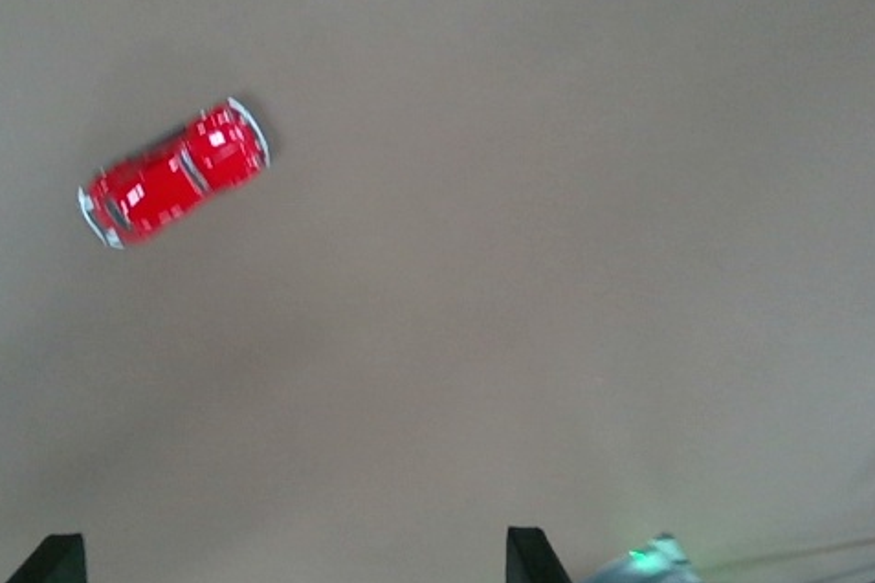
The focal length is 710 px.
Query: What three-part shift, in the hand's frame, reaches the glossy red car (mm)? Number only. Use signs: + is right and up and forward.
Result: [-110, 87, 256]
